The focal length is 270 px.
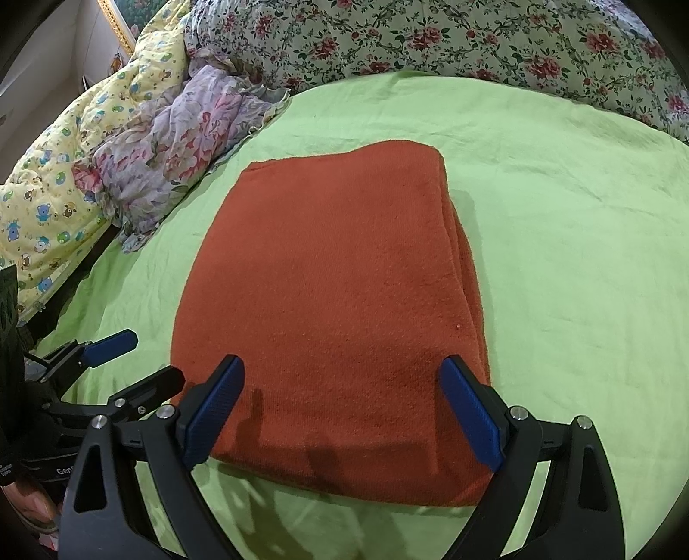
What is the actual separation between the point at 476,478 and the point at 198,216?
1.418 ft

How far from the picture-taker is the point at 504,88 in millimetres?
228

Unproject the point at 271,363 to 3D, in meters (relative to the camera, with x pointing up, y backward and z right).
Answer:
(-0.048, -0.150, -0.042)

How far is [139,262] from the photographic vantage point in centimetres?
36.3

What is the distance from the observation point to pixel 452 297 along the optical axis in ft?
0.431

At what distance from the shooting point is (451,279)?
135 millimetres

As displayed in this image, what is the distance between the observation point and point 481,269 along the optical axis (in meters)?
0.178

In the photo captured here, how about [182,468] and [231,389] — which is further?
[231,389]

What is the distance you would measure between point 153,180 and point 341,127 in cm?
34.4

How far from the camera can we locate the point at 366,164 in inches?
8.30

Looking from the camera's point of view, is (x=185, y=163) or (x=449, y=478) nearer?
(x=449, y=478)

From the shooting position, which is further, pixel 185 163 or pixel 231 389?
pixel 185 163

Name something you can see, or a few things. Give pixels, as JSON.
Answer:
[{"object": "flowered bedcover", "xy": [430, 34]}, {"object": "yellow printed quilt", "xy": [56, 189]}]

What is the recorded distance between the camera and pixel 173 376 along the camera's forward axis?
0.130m

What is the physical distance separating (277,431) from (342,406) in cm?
4.2

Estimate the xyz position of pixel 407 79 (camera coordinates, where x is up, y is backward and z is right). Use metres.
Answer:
(0.297, -0.294, 0.097)

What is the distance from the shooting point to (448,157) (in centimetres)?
23.9

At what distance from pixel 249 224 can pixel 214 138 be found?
0.302 metres
